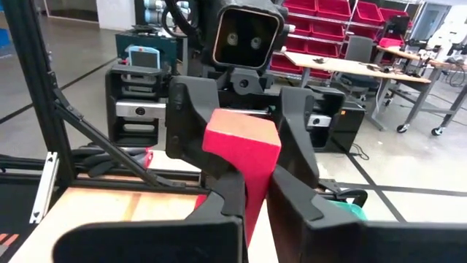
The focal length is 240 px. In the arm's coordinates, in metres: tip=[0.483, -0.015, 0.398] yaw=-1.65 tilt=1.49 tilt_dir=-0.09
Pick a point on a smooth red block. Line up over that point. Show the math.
Smooth red block: pixel (242, 139)
Spot straight below the gripper: (257, 172)
Gap right in the image: about -0.010 m
Gap up in the image: about -0.012 m (measured parallel to the ground, though from here the point appears above the landing spot)
Image right, in the arm's axes = (cos(yaw), sin(yaw)) = (cos(-1.65), sin(-1.65)) = (-0.079, -0.997)
Image up, in the arm's axes = (-sin(yaw), cos(yaw)) = (0.997, -0.079)
Move = gap right * image right + gap up * image up = -0.010 * (-0.079, -0.997) + (-0.012) * (0.997, -0.079) = (-0.011, 0.011) m
Target = tip + move = (0.483, -0.015) + (-0.011, 0.011) = (0.472, -0.004) m
Length of the move = sqrt((-0.011)^2 + 0.011^2) = 0.016 m
Lined up to begin with (within 0.02 m)? 0.016 < 0.02, so yes
